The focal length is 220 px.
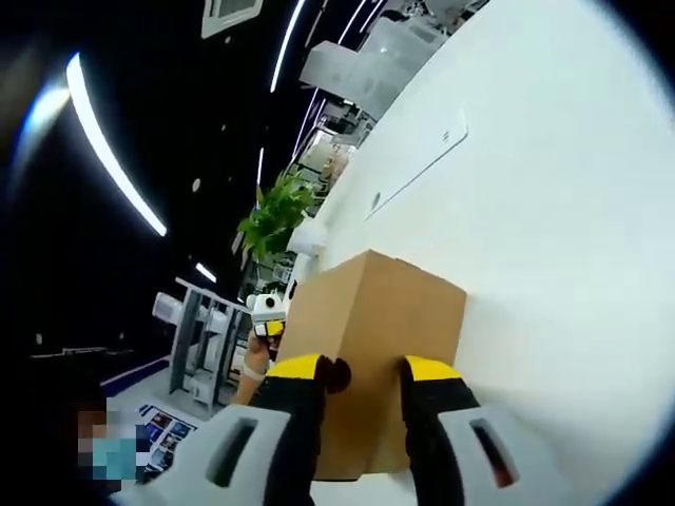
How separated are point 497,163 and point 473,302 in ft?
0.498

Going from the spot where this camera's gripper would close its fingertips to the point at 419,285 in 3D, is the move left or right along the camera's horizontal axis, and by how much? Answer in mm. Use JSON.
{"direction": "right", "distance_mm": 31}

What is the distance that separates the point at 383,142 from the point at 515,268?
0.673 m

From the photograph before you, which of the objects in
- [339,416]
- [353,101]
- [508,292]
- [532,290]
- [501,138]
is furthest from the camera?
[353,101]

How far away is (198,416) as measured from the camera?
4.309 ft

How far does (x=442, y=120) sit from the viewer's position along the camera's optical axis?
1.113 ft

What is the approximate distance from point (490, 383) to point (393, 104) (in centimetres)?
99.6

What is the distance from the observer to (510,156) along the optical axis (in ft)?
0.563

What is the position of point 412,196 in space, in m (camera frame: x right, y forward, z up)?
(0.100, 0.359, 0.103)

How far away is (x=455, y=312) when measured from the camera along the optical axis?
0.156m

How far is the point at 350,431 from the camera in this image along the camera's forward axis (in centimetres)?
9.9

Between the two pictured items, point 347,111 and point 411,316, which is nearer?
point 411,316

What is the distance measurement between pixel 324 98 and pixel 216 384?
5978mm

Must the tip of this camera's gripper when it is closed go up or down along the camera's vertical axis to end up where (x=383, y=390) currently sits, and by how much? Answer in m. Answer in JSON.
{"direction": "down", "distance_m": 0.022}

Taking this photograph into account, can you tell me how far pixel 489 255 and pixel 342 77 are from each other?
5.489m

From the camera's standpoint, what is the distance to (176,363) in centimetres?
142.4

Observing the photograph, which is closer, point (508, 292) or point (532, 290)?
point (532, 290)

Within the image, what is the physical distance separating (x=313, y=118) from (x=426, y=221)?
5923 millimetres

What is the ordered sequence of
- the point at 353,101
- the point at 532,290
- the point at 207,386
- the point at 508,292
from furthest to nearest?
the point at 353,101 → the point at 207,386 → the point at 508,292 → the point at 532,290

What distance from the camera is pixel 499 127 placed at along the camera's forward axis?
194mm

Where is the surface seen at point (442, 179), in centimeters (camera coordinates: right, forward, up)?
(12.7, 28.9, 11.2)

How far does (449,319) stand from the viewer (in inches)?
5.91

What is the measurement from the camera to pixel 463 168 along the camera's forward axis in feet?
0.816

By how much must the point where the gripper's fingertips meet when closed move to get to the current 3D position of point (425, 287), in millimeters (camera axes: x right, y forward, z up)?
(36, 13, 36)

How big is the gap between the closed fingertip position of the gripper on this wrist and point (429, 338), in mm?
40

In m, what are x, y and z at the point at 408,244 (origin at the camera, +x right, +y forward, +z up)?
(0.081, 0.322, 0.020)

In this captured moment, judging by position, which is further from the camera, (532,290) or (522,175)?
(522,175)
